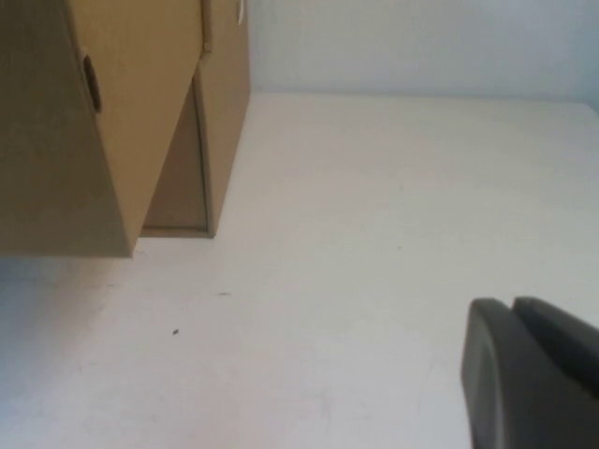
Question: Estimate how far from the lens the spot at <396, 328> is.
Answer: 13.9 inches

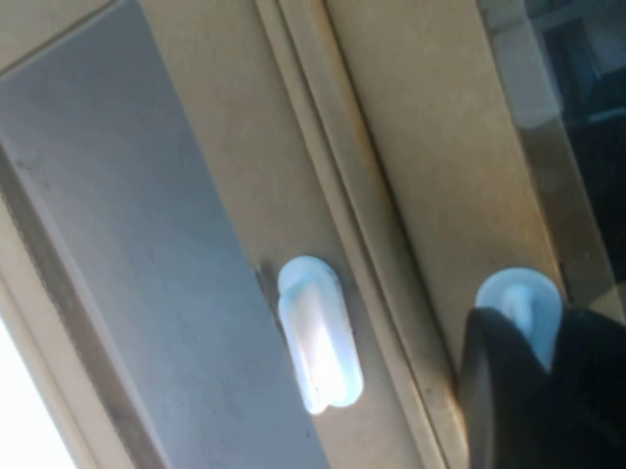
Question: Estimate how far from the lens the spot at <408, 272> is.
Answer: 4.9 inches

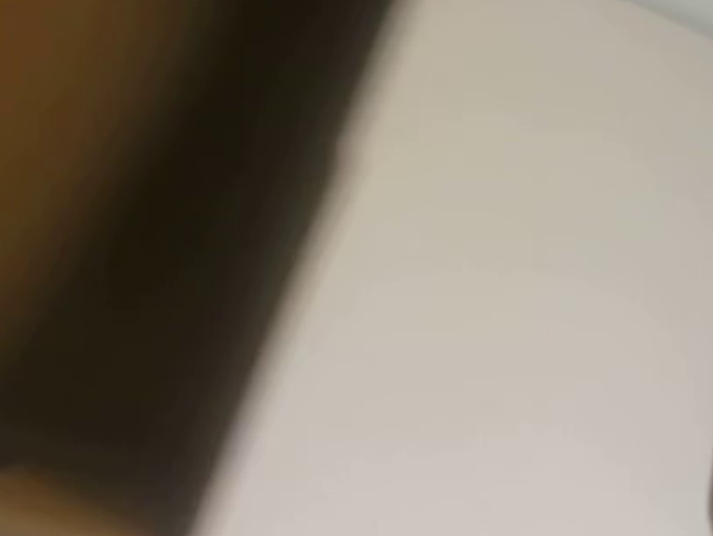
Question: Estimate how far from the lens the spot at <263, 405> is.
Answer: 19.9 inches

